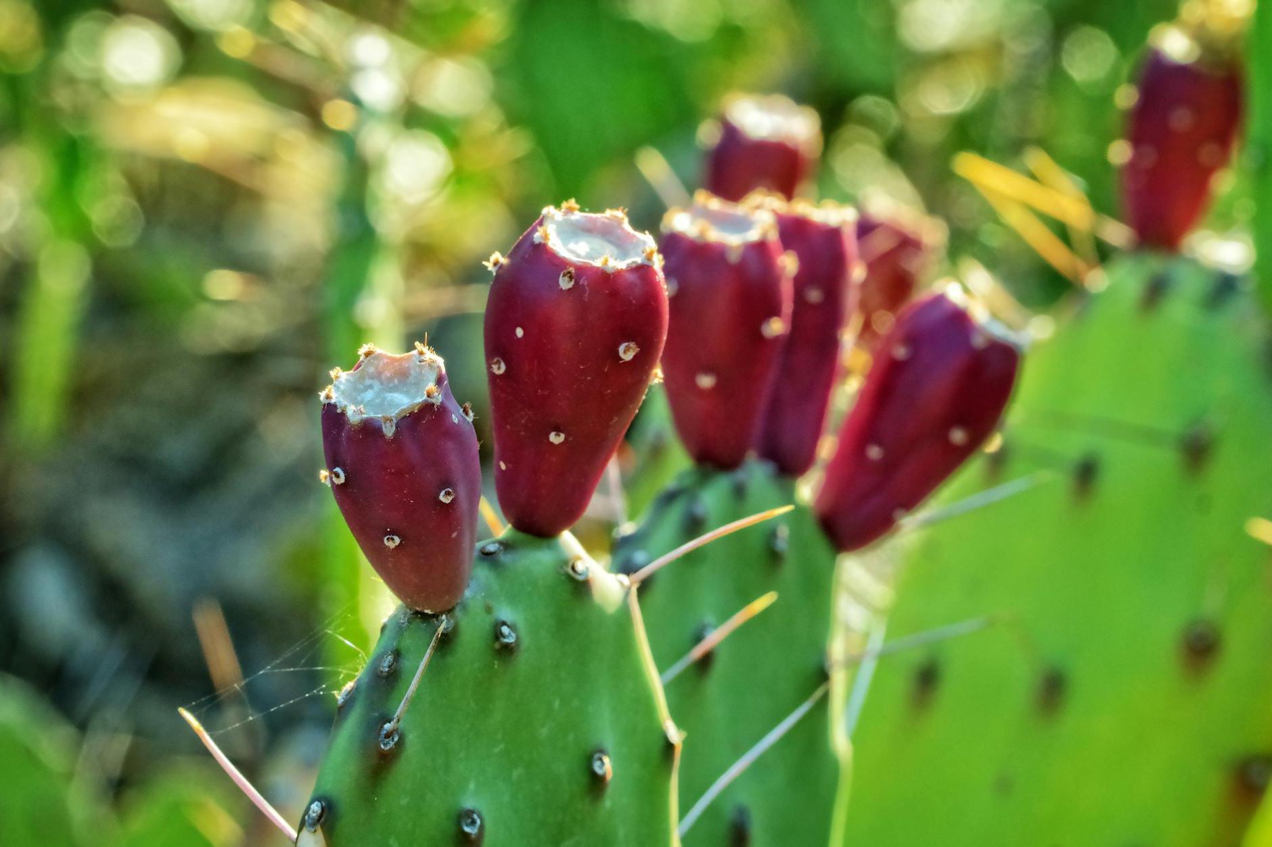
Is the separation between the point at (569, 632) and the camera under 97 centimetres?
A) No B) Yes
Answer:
B
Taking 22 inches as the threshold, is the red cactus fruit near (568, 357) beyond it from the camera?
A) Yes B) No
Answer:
B
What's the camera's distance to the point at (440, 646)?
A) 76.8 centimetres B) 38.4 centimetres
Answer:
B
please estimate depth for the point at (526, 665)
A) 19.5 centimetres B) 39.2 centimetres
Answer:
B
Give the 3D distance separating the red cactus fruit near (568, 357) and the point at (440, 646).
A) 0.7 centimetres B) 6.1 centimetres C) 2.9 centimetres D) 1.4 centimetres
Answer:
B
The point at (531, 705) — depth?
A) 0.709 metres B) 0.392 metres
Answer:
B
